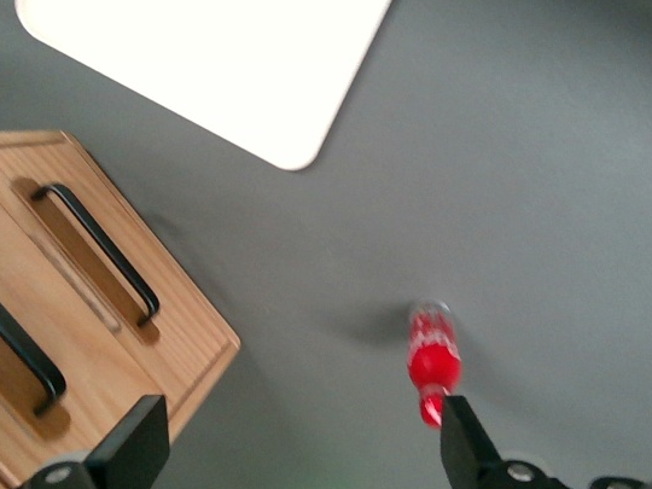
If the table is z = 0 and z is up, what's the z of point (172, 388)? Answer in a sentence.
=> Relative to the table, the height of point (172, 388) is 15.7 cm.
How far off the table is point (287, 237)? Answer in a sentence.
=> Measured up from the table, point (287, 237) is at 0.0 cm.
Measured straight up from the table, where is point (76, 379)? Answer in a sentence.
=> Point (76, 379) is 23.7 cm above the table.
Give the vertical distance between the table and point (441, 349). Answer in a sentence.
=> Measured up from the table, point (441, 349) is at 11.5 cm.
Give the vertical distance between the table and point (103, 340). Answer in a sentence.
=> Point (103, 340) is 18.6 cm above the table.
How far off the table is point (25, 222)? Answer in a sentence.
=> Measured up from the table, point (25, 222) is at 16.0 cm.
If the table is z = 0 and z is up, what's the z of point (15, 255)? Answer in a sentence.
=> Measured up from the table, point (15, 255) is at 19.6 cm.
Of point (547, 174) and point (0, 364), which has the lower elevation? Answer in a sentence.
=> The one that's lower is point (547, 174).
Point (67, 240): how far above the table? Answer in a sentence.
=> Relative to the table, the height of point (67, 240) is 13.4 cm.
